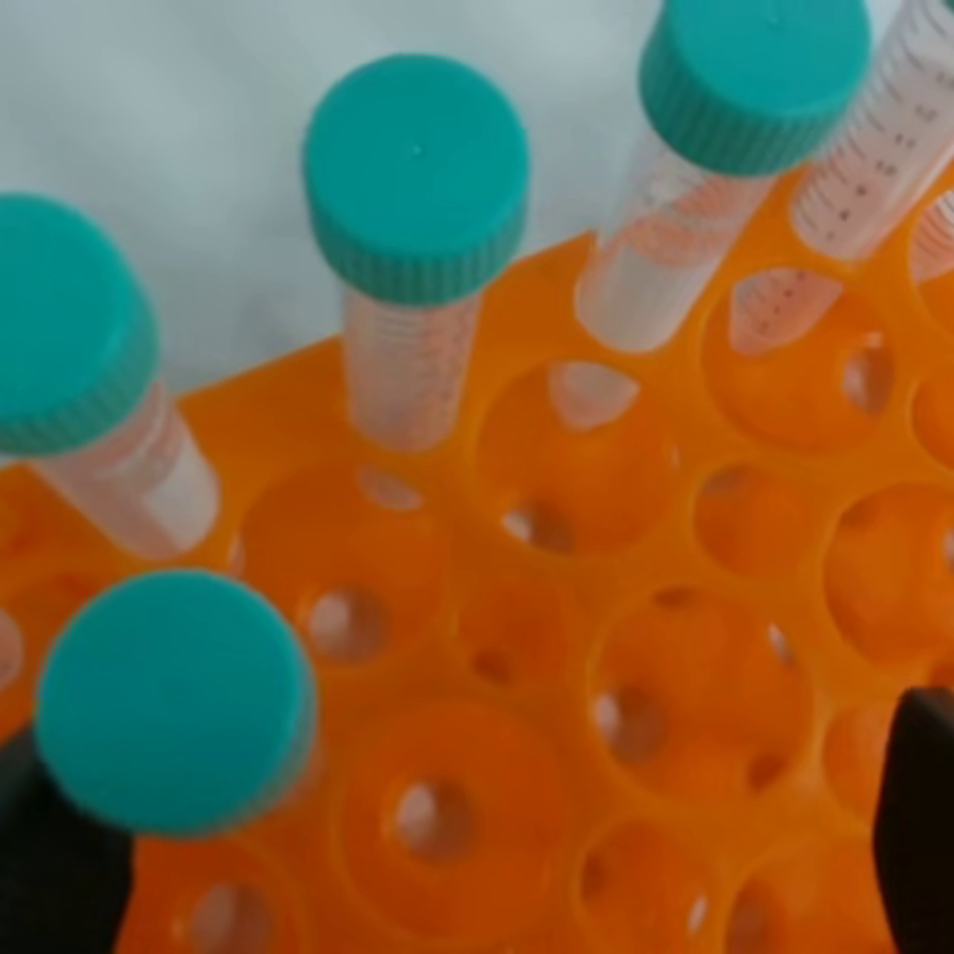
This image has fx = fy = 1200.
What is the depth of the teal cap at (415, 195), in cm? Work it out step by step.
True span ≈ 1.9 cm
Edges: (415, 56), (415, 305)
Span in the image = 305 − 56 = 249 px
Distance from the camera = focal length × true span / span in the image = 1200 × 1.9 / 249 = 9.2 cm
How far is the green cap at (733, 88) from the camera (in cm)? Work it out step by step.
True span ≈ 1.9 cm
Edges: (640, 88), (857, 88)
Span in the image = 857 − 640 = 217 px
Distance from the camera = focal length × true span / span in the image = 1200 × 1.9 / 217 = 10.5 cm
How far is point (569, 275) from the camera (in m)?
0.164
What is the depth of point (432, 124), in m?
0.093
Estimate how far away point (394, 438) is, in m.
0.154
